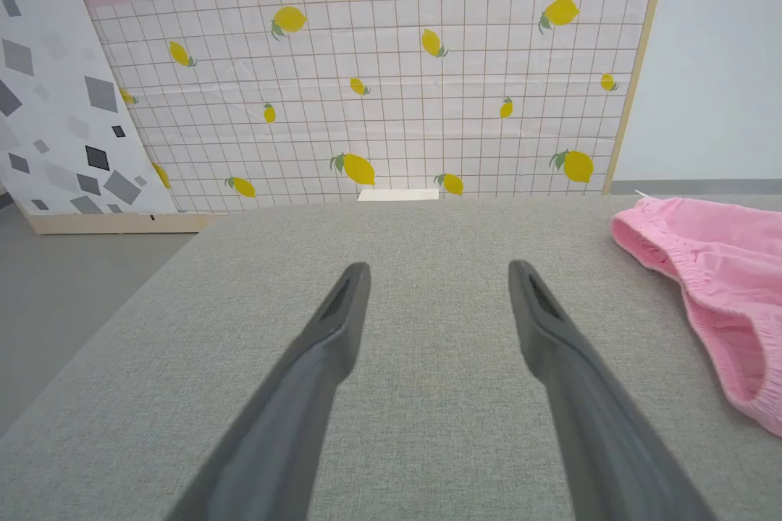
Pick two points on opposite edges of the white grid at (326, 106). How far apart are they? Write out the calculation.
Actual span ≈ 123.5 cm
Edges: (132, 106), (622, 106)
Apparent span = 622 - 132 = 490 px
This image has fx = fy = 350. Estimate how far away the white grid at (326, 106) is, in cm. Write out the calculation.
Depth = focal length × actual span / apparent span = 350 × 123.5 / 490 = 88.2 cm
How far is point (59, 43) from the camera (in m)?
0.793
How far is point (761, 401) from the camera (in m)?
0.199
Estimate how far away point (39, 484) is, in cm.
20.3
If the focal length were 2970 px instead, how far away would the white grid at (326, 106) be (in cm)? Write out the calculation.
Depth = focal length × actual span / apparent span = 2970 × 123.5 / 490 = 748.6 cm
